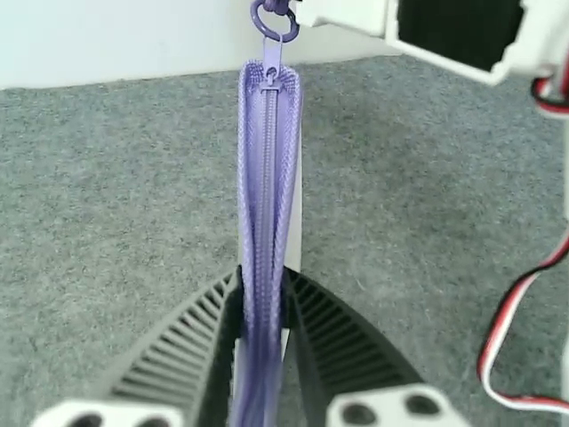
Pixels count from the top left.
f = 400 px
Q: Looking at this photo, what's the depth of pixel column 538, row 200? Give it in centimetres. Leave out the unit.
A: 42.3
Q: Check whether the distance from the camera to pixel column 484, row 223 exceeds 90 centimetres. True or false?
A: false
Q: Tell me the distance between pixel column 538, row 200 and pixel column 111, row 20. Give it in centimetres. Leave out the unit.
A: 46.8
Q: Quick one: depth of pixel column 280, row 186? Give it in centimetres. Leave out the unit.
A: 14.2
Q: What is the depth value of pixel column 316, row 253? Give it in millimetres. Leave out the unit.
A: 360
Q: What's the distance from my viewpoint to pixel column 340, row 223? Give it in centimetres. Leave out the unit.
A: 38.0
